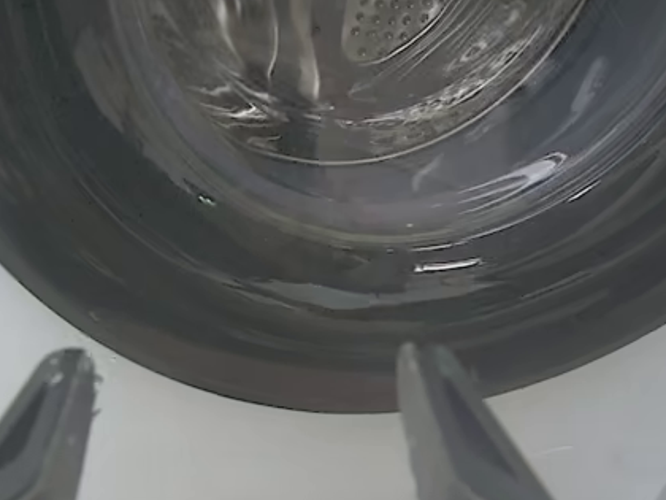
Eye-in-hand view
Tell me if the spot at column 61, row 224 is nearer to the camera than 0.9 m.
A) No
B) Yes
B) Yes
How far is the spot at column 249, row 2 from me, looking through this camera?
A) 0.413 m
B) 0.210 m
A) 0.413 m
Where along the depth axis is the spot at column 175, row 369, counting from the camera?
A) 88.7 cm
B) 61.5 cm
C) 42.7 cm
C) 42.7 cm
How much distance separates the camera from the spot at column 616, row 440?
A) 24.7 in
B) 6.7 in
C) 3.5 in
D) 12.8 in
A) 24.7 in
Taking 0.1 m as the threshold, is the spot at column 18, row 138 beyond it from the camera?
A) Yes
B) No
A) Yes
